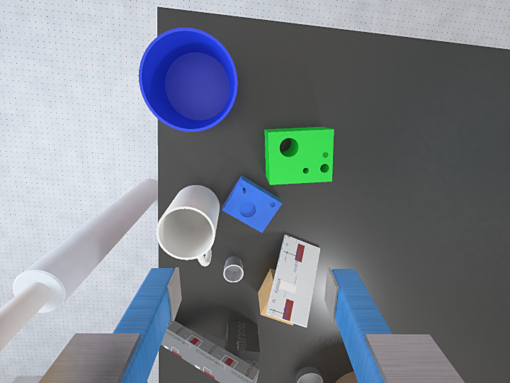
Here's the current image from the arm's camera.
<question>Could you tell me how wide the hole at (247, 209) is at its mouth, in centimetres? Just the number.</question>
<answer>3</answer>
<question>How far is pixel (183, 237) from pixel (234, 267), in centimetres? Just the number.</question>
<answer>13</answer>
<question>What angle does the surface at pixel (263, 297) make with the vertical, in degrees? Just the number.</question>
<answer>0</answer>
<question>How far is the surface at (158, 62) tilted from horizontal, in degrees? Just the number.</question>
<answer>84</answer>
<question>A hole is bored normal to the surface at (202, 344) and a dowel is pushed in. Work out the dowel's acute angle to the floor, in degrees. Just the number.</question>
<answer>0</answer>
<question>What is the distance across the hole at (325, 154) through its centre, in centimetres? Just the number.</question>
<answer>1</answer>
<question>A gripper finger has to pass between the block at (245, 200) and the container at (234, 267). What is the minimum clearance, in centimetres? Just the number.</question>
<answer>7</answer>
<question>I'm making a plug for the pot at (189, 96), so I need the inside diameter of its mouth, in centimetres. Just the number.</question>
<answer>12</answer>
